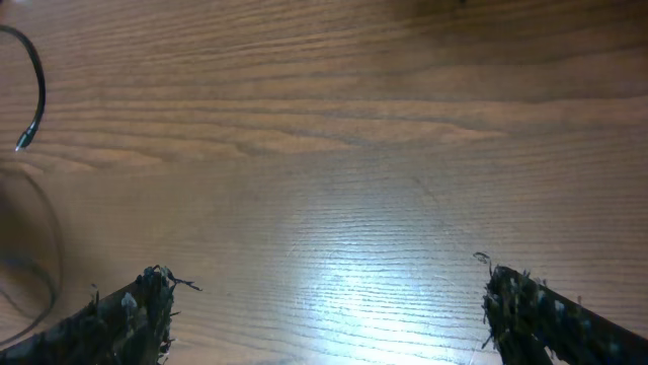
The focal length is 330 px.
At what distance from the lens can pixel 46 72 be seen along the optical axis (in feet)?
1.108

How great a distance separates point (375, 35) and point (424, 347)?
0.242 metres

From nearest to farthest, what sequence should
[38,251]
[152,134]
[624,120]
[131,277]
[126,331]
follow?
[126,331] < [624,120] < [152,134] < [131,277] < [38,251]

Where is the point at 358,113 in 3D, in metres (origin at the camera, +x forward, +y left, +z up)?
(0.253, -0.029, 0.052)

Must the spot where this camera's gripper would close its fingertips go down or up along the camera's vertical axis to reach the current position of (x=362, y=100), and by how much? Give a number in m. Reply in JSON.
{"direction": "up", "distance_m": 0.096}

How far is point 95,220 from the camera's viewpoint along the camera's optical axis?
33.9 centimetres

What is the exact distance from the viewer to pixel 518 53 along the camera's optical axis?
21.9 centimetres

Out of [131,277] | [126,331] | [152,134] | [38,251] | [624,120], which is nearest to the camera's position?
[126,331]

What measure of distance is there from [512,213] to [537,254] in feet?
0.109

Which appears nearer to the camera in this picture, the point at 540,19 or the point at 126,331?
the point at 126,331

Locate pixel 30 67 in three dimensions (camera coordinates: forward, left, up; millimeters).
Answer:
(342, 305, 119)

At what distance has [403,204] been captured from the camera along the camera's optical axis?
0.820 ft

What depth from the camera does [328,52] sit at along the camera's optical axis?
0.834ft

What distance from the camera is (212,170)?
0.294 meters

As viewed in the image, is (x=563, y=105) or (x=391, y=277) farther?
(x=391, y=277)

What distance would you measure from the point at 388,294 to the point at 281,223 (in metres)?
0.104

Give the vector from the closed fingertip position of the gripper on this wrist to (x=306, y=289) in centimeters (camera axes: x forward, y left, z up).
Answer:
(18.5, 1.2, -5.8)

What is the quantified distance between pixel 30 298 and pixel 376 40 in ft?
1.536

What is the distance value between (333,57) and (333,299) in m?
0.195

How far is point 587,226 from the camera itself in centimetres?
21.8

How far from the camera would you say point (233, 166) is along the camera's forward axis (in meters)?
0.288

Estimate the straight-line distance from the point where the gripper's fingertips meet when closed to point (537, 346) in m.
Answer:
0.054

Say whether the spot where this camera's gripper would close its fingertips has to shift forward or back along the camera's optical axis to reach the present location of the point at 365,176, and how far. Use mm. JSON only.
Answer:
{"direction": "forward", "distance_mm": 161}

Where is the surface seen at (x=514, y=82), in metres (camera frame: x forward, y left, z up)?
(0.221, -0.132, 0.067)

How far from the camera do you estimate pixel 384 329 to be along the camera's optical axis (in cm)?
26.4

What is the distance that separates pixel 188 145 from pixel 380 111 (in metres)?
0.173

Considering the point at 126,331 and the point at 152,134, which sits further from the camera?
the point at 152,134
